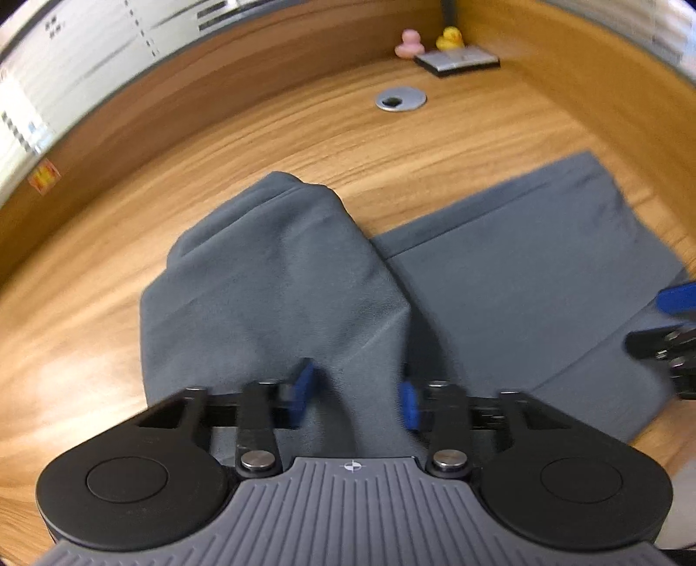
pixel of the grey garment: [278, 296]
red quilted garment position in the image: not in the image
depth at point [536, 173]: 21 centimetres
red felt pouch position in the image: no red felt pouch in this image
